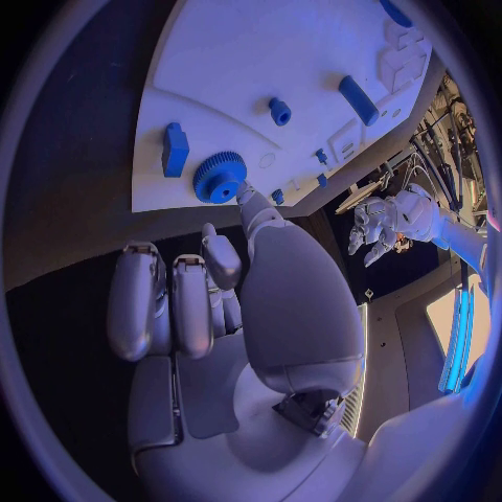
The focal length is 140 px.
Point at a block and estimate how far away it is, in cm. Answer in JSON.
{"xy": [175, 150], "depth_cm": 6.6}
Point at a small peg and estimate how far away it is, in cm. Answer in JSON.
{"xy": [278, 110], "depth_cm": 8.3}
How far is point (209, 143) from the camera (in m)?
0.102
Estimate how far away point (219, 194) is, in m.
0.133
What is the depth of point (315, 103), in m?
0.099
